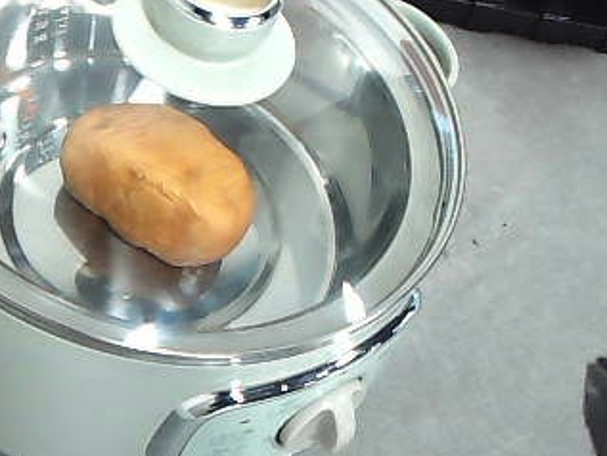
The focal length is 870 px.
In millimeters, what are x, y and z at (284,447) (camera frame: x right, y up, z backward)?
(-8, -85, -343)

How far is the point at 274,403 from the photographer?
314 mm

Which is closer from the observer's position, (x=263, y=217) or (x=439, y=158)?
(x=439, y=158)

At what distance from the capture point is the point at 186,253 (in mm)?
381

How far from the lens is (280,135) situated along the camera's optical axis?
47.3 centimetres

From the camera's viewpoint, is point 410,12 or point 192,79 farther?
point 410,12

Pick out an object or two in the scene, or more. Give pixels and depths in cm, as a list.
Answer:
- orange-brown potato (156, 181): 36.6 cm

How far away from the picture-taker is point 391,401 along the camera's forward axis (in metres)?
0.459

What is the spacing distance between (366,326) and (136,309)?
13.6 cm

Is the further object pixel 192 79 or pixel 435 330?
pixel 435 330

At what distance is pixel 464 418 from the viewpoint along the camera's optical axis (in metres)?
0.467

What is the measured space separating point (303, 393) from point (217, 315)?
0.354 feet

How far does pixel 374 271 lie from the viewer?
34.1 cm

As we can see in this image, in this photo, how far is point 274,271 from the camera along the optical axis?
0.441 meters

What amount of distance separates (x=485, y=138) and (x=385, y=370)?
0.669ft

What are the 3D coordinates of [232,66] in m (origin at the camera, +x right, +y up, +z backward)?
(-0.026, 0.059, -0.311)

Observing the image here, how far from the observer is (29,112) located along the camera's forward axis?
1.359 ft

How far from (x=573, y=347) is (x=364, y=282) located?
23.0cm
